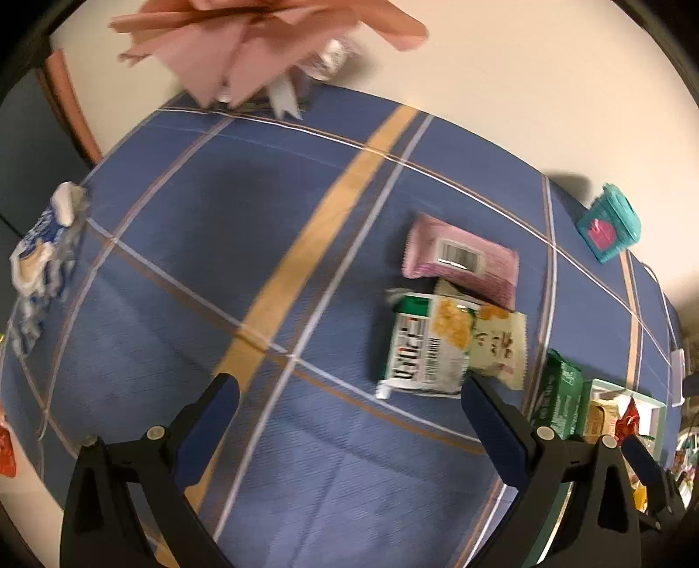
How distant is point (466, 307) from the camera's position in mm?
166

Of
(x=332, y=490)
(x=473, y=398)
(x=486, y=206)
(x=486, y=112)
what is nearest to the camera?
(x=473, y=398)

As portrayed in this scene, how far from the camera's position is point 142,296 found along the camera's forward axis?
0.18m

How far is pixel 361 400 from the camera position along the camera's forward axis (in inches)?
6.91

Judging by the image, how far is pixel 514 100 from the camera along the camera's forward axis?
0.24 meters

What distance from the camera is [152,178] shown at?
0.761ft

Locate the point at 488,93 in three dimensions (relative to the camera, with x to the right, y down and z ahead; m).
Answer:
(0.190, -0.282, 0.248)

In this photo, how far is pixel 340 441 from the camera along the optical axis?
16.4 cm

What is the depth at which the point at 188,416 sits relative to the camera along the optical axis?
0.07 metres

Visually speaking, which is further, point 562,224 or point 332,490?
point 562,224

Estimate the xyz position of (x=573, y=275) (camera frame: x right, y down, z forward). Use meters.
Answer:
(0.265, -0.030, 0.234)

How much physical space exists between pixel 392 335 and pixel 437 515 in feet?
0.48

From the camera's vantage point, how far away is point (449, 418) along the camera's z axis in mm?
175

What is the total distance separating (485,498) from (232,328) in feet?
0.79

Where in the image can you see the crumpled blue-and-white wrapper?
(39, 266)

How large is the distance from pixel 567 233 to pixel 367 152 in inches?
10.91

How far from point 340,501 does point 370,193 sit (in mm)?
257

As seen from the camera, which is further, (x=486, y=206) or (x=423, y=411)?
(x=486, y=206)
